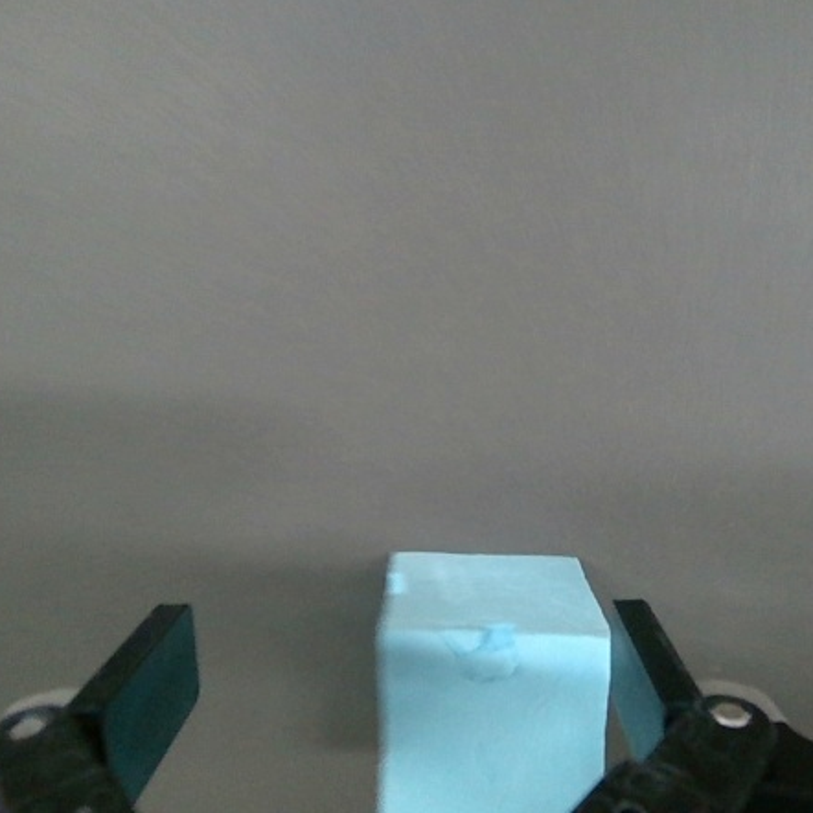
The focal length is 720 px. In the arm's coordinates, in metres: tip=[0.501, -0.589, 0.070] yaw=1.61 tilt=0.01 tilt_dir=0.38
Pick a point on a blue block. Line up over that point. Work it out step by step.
Blue block: at (492, 694)
Going straight down, the gripper lands at: (412, 595)
Gap right in the picture ≈ 0.020 m
Gap up in the picture ≈ -0.022 m
Picture right, in the arm's axes = (cos(yaw), sin(yaw)) = (cos(1.61), sin(1.61)) = (-0.039, 0.999)
Picture up, in the arm's axes = (-sin(yaw), cos(yaw)) = (-0.999, -0.039)
Move = gap right × picture right + gap up × picture up = 0.020 × (-0.039, 0.999) + (-0.022) × (-0.999, -0.039) = (0.021, 0.021) m
Goal = tip + move = (0.501, -0.589) + (0.021, 0.021) = (0.522, -0.568) m
Distance to move = √(0.021² + 0.021²) = 0.030 m
Lined up already (within 0.02 m)? 0.030 ≥ 0.02, so no
